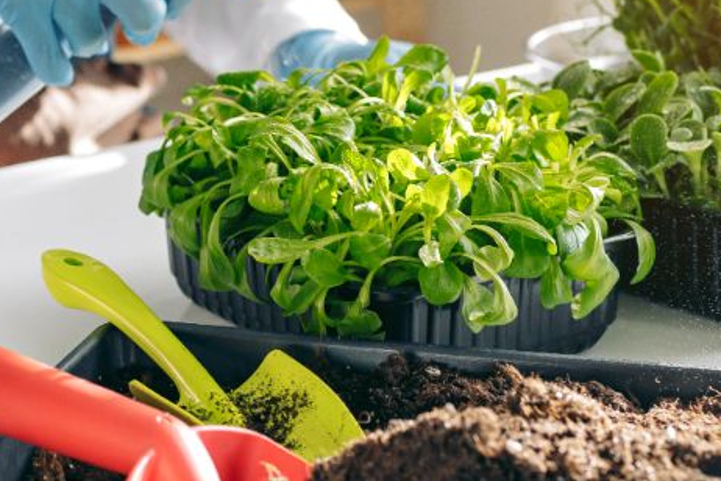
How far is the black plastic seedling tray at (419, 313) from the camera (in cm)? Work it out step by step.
Edge pixels: (181, 292), (627, 286)
True size ≈ 22.7 cm
Apparent size = sqrt((627 - 181)^2 + (292 - 286)^2) = 446 px
Focal length ≈ 1590 px
Distance from the camera = focal length * true size / apparent size = 1590 * 22.7 / 446 = 80.9 cm
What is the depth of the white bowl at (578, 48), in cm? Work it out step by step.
Edge pixels: (526, 56), (623, 38)
True size ≈ 8.4 cm
Apparent size = sqrt((623 - 526)^2 + (56 - 38)^2) = 99 px
Distance from the camera = focal length * true size / apparent size = 1590 * 8.4 / 99 = 134.9 cm
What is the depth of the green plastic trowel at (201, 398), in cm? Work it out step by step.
Edge pixels: (42, 276), (364, 435)
True size ≈ 16.4 cm
Apparent size = sqrt((364 - 42)^2 + (435 - 276)^2) = 359 px
Distance from the camera = focal length * true size / apparent size = 1590 * 16.4 / 359 = 72.6 cm
